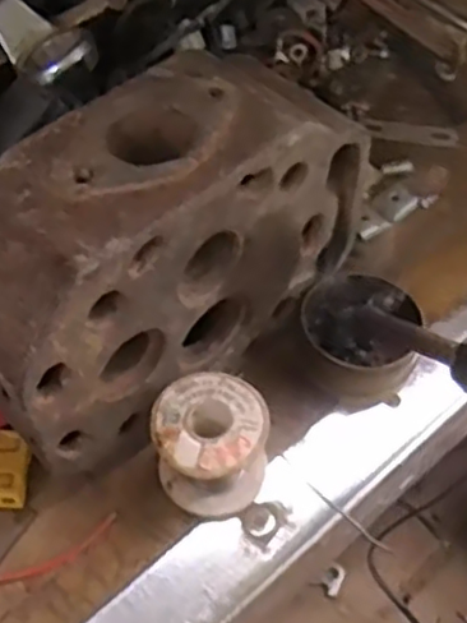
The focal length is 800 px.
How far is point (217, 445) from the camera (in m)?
0.37
